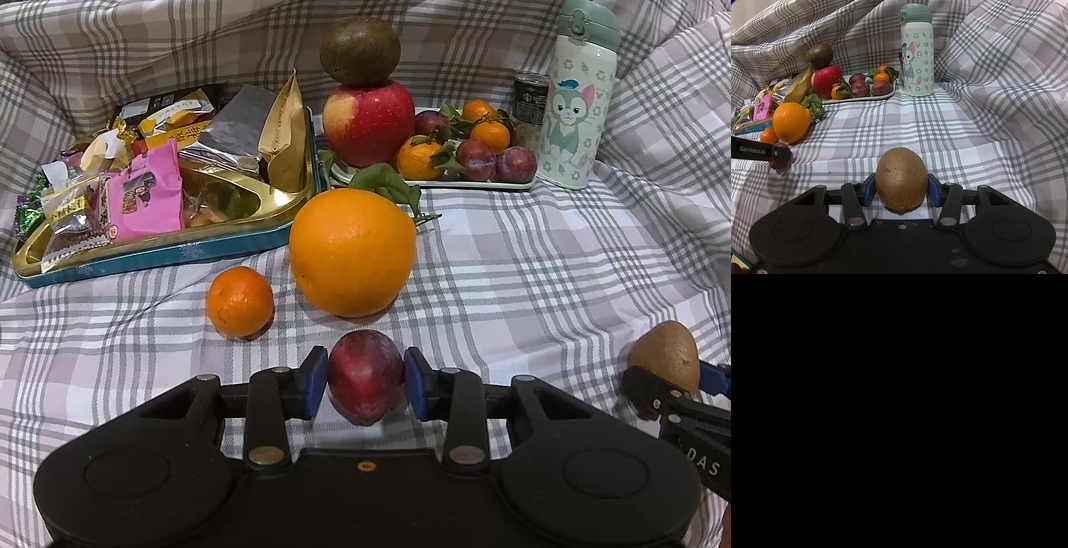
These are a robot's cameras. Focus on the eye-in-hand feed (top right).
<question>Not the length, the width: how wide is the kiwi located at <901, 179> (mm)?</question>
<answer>41</answer>
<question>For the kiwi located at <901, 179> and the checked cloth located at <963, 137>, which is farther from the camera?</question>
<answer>checked cloth</answer>
